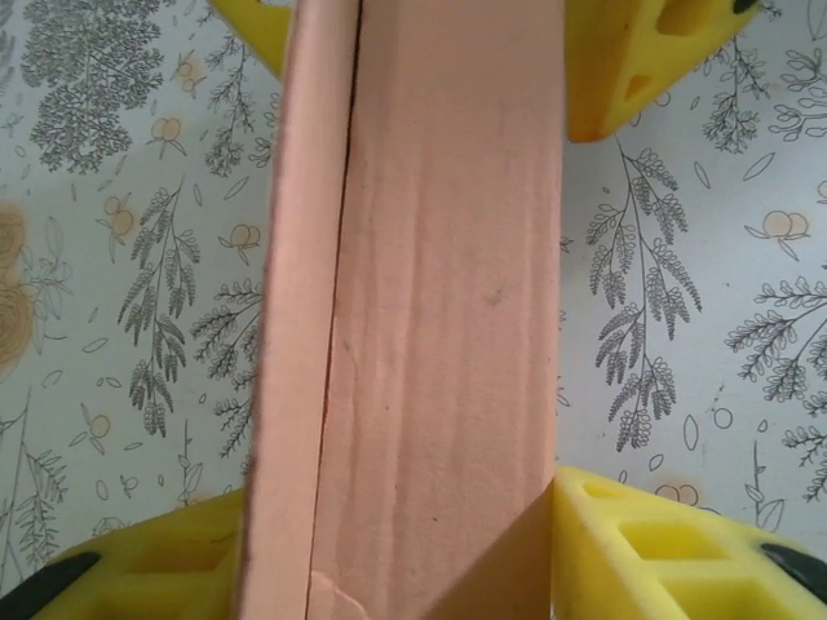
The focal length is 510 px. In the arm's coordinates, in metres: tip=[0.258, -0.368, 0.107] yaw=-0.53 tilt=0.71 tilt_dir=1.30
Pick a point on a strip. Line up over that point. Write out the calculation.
Strip: at (427, 323)
Spot straight below the gripper: (427, 494)
Gap right in the image ~ 0.005 m
Gap up in the image ~ 0.029 m
Image right, in the arm's axes = (cos(yaw), sin(yaw)) = (cos(-0.53), sin(-0.53)) = (0.863, -0.506)
Image up, in the arm's axes = (-sin(yaw), cos(yaw)) = (0.506, 0.863)
Move = gap right * image right + gap up * image up = 0.005 * (0.863, -0.506) + 0.029 * (0.506, 0.863) = (0.019, 0.022) m
Target = tip + move = (0.258, -0.368) + (0.019, 0.022) = (0.277, -0.346) m
Length of the move = sqrt(0.019**2 + 0.022**2) = 0.029 m
Lined up before the move (within 0.02 m)? 0.029 >= 0.02, so no
